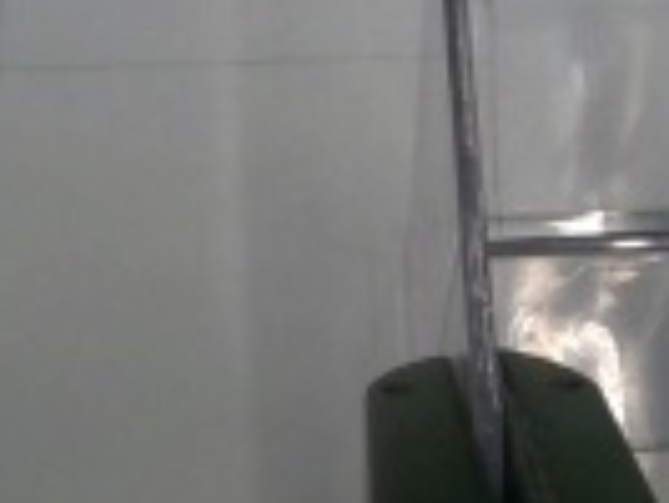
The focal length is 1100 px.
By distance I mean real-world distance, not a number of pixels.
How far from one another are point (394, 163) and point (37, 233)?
0.215ft

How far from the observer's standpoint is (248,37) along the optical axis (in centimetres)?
21.3

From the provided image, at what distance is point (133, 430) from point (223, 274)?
0.104ft

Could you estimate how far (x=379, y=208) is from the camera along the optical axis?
200 mm

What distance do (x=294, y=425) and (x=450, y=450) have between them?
98mm

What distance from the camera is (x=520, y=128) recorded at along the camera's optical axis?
0.20m

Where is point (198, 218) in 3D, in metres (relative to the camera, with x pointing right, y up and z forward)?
(-0.024, 0.006, 0.200)

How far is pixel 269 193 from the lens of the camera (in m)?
0.20

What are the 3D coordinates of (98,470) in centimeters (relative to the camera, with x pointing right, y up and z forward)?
(-4.0, -3.7, 18.5)

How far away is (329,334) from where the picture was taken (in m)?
0.19

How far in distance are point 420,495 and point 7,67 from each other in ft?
0.51

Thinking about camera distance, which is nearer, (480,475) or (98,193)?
(480,475)

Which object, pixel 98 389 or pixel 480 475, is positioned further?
pixel 98 389

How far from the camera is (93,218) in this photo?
0.20 m

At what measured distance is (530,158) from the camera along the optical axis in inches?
7.87

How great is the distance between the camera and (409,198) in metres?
0.20

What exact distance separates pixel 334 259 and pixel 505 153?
0.119 ft

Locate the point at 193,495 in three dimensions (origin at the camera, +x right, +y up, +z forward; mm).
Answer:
(-24, -41, 183)

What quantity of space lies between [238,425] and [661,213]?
0.09 metres

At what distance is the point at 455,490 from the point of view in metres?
0.08
